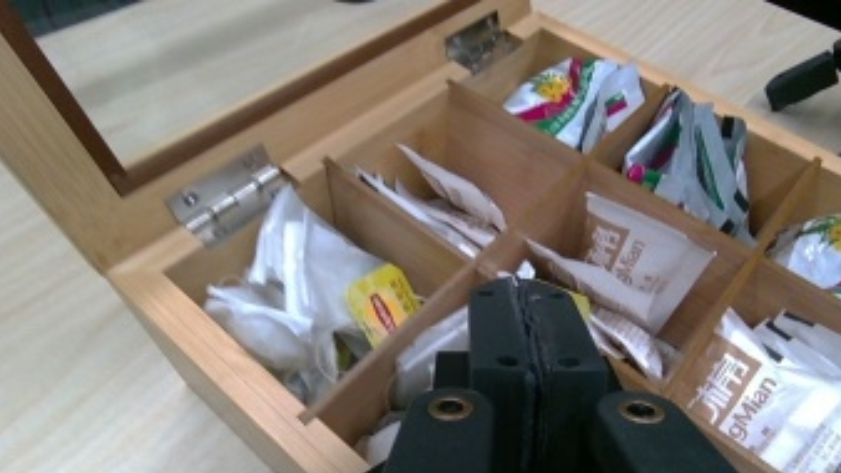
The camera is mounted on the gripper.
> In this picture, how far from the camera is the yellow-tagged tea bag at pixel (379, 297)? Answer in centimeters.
I'd say 18.1 cm.
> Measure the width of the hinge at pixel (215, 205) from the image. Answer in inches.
Around 0.7 in, I'd say.
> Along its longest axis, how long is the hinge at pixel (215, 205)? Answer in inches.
Somewhere around 1.4 in.
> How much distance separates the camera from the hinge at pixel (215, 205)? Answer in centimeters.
Depth: 18.2 cm.
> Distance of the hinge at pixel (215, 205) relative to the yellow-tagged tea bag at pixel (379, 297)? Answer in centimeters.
Best guess: 6.4 cm.
